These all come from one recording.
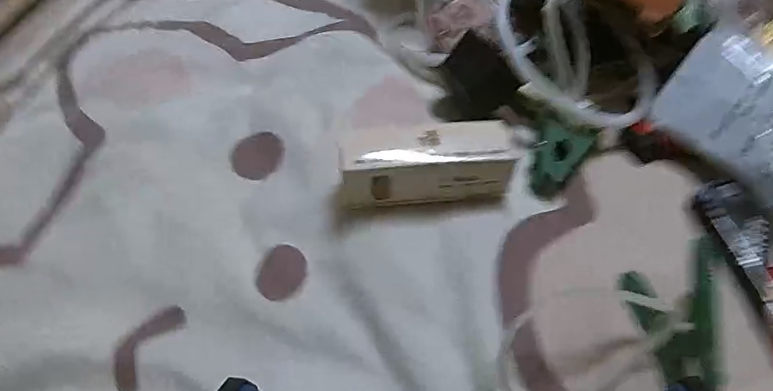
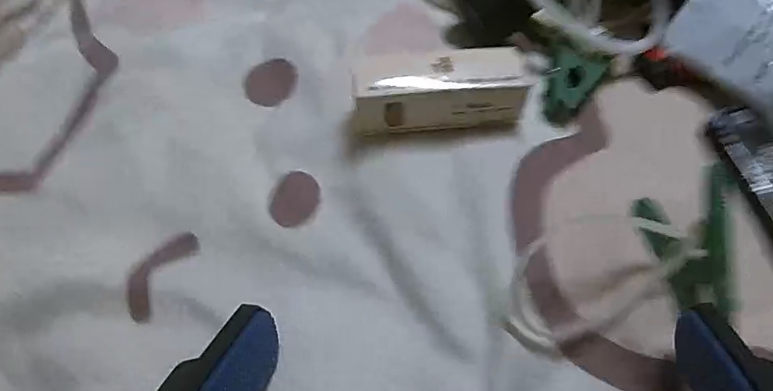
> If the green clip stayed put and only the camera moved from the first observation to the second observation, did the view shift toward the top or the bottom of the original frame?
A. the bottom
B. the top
A.
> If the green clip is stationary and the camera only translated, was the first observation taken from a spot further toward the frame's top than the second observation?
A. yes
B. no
A.
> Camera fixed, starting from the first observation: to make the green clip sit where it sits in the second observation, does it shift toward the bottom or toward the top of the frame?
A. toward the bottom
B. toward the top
B.
